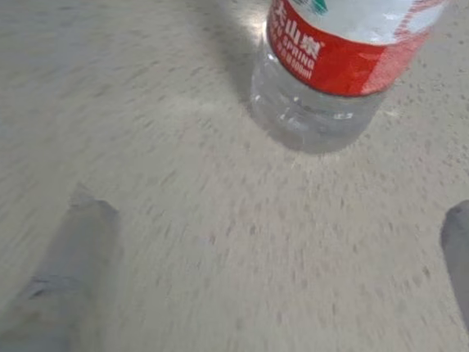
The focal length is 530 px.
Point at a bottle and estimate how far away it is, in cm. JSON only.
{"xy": [355, 8], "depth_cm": 16.9}
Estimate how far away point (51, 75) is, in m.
0.272
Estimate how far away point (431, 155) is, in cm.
28.4
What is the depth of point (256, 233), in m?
0.261
